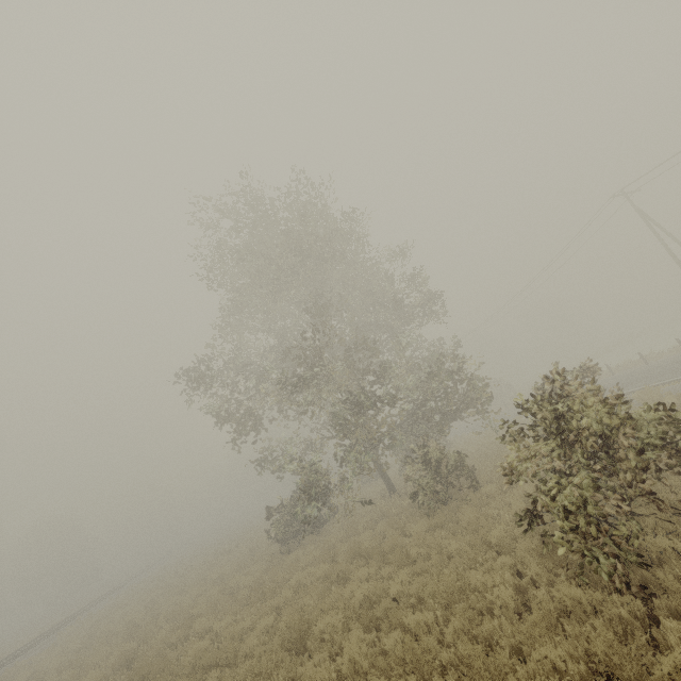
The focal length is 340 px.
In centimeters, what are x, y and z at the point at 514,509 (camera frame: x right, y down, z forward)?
(476, 461, 931)

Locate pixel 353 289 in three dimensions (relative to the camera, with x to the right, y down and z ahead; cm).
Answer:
(83, -317, 2136)

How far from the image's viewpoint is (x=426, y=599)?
274 inches

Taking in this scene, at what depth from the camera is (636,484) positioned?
5582mm

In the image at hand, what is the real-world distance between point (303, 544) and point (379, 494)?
552cm

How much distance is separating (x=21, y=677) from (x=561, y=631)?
24456 mm

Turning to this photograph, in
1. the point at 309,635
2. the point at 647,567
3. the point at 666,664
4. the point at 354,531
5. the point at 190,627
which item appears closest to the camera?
the point at 666,664

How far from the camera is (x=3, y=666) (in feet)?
68.0

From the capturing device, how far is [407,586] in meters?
7.89

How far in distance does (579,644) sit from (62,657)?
23.2 metres

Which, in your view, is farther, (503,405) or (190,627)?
(503,405)

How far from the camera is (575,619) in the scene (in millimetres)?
5008

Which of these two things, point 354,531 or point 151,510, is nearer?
point 354,531

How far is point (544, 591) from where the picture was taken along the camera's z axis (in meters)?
5.95

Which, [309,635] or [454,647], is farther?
[309,635]

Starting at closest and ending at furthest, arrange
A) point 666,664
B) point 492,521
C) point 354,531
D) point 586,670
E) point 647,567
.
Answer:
point 666,664
point 586,670
point 647,567
point 492,521
point 354,531

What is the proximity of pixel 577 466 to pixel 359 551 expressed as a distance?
28.9ft

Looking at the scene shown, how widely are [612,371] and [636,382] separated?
29.6 ft

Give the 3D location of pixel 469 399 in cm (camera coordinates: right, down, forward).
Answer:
(622, 284, 1638)

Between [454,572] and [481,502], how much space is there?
4.23 metres

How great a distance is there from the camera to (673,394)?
1424cm

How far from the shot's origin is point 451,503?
12812 millimetres
